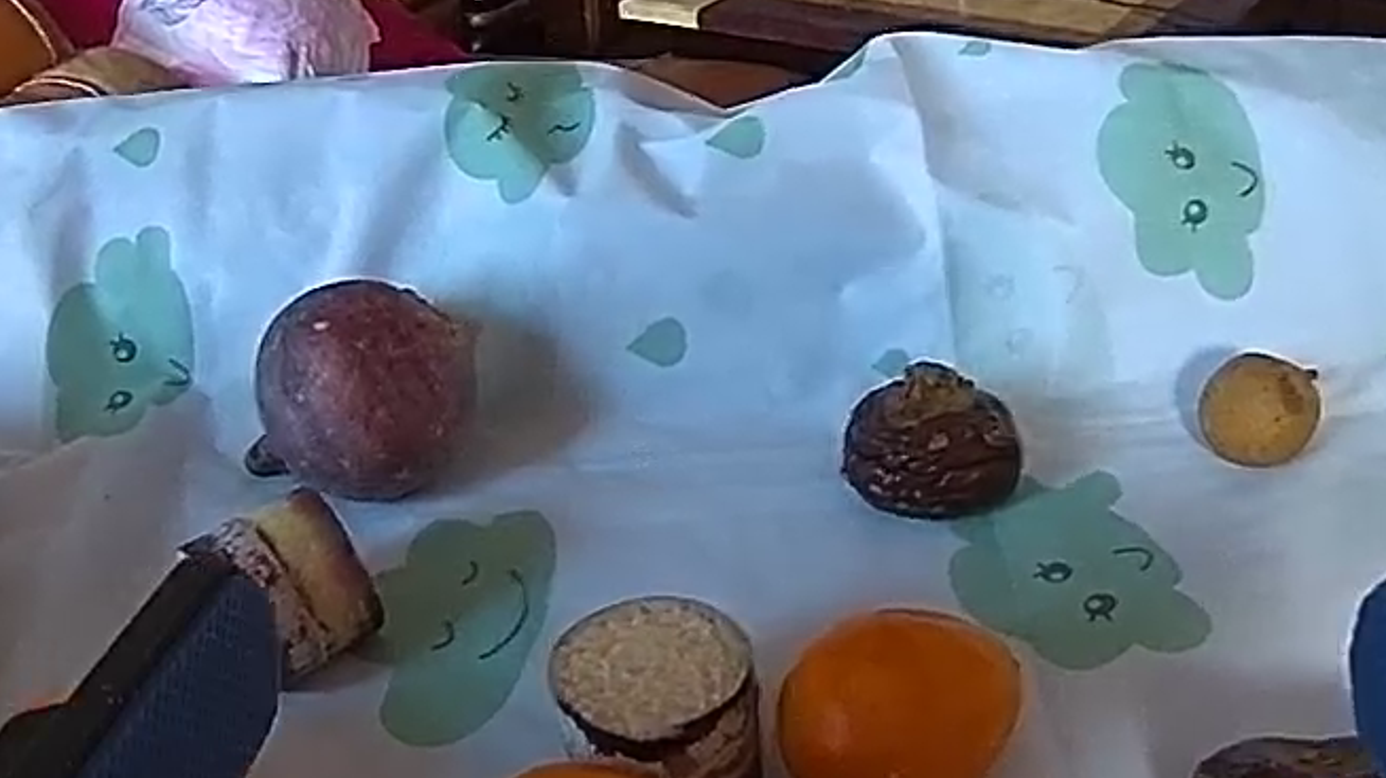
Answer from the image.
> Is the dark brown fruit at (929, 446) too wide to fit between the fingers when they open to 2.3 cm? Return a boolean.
True
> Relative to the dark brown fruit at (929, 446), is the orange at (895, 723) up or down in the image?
Down.
